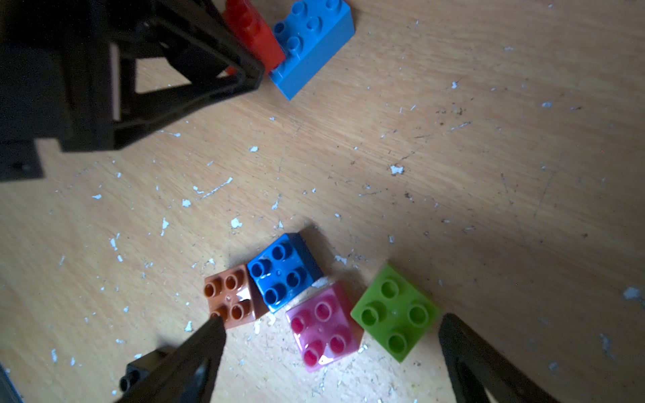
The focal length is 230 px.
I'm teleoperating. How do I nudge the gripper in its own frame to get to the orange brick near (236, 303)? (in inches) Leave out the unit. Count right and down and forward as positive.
(-2.1, 0.8, 1.2)

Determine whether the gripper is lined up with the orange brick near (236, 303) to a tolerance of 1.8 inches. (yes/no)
no

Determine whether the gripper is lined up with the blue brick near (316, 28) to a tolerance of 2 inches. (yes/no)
no

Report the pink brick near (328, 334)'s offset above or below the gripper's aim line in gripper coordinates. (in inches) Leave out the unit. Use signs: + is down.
1.0

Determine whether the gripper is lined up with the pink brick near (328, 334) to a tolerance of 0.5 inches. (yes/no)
no

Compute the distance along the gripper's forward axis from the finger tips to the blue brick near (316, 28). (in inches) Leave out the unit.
4.2

